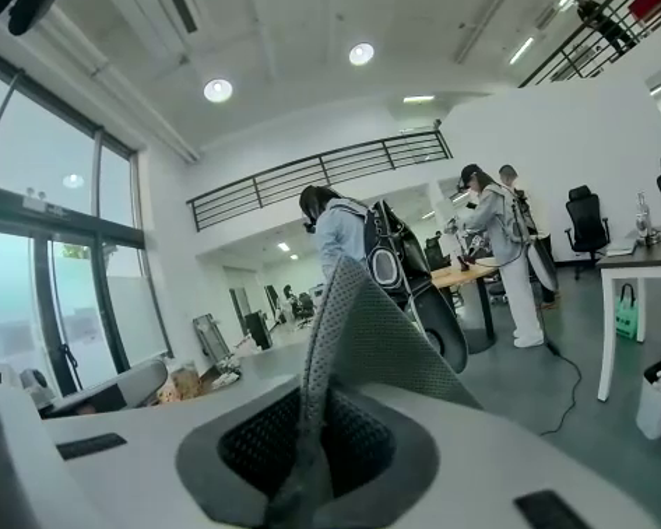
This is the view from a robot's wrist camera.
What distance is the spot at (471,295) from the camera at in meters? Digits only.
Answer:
3.17
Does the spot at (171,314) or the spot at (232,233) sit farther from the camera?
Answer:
spot at (232,233)
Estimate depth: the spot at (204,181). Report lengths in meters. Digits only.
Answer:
3.73
